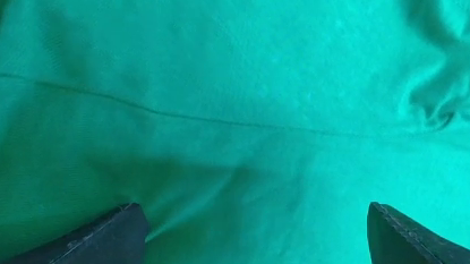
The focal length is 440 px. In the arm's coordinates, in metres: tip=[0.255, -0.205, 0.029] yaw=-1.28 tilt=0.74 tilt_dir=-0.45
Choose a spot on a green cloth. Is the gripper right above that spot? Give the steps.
Green cloth: at (248, 62)
Going straight down, the gripper lands at: (225, 191)
Gap right in the picture ≈ 0.011 m
Gap up in the picture ≈ 0.047 m
Picture right, in the arm's axes = (cos(yaw), sin(yaw)) = (cos(-1.28), sin(-1.28)) = (0.287, -0.958)
Picture up, in the arm's axes = (-sin(yaw), cos(yaw)) = (0.958, 0.287)
Move = gap right · picture right + gap up · picture up = 0.011 · (0.287, -0.958) + 0.047 · (0.958, 0.287) = (0.048, 0.003) m
New position = tip + move = (0.255, -0.205) + (0.048, 0.003) = (0.303, -0.202) m
Distance to move = √(0.048² + 0.003²) = 0.048 m
Lined up (within 0.02 m)? 0.048 ≥ 0.02, so no
